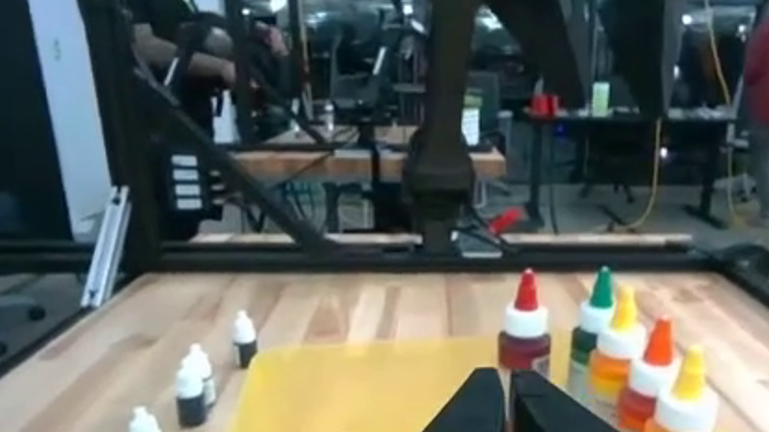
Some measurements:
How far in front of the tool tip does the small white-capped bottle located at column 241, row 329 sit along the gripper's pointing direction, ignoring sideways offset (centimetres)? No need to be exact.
About 37 cm, forward only.
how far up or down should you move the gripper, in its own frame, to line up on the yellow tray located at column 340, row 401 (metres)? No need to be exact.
The TCP, moving up or down in the gripper's own frame to center on the yellow tray located at column 340, row 401, needs to go 0.15 m down.
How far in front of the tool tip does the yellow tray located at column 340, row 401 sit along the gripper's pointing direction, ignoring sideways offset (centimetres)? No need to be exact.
About 27 cm, forward only.
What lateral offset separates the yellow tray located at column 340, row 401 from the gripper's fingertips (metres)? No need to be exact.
Roughly 0.09 m to the left.
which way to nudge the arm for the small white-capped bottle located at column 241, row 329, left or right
Hmm, left.
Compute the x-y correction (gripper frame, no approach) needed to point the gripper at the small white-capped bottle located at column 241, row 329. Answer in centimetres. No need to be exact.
Go 19 cm to the left and 15 cm down.
